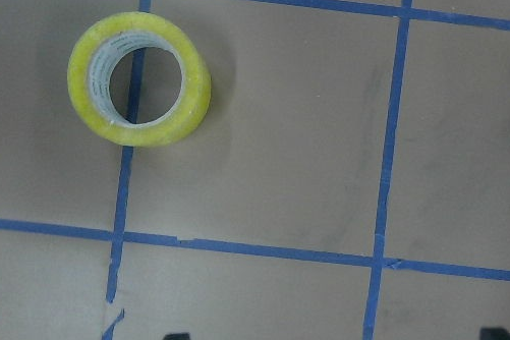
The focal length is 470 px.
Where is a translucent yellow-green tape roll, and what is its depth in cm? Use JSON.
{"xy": [122, 33], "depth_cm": 38.7}
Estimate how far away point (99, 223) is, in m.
0.437
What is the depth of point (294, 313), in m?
0.444
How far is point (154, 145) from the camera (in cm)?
40.0
